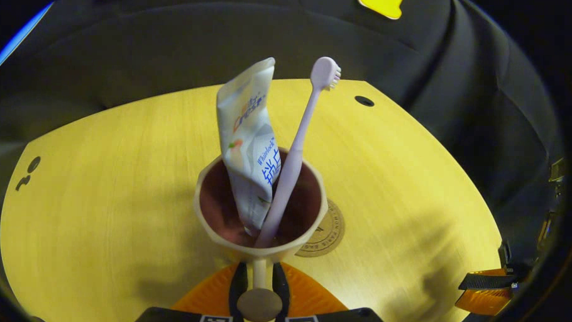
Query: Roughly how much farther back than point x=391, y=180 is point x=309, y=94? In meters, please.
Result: Approximately 0.146 m.
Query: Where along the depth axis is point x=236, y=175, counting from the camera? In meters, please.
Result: Approximately 0.101 m.
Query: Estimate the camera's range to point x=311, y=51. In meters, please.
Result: Approximately 0.413 m.
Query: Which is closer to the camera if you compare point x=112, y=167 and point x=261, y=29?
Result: Point x=112, y=167.
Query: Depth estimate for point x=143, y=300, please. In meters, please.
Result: Approximately 0.122 m.
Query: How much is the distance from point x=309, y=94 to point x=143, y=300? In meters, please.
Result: Approximately 0.515 m.
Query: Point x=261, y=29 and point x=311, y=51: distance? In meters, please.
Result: Approximately 0.142 m.
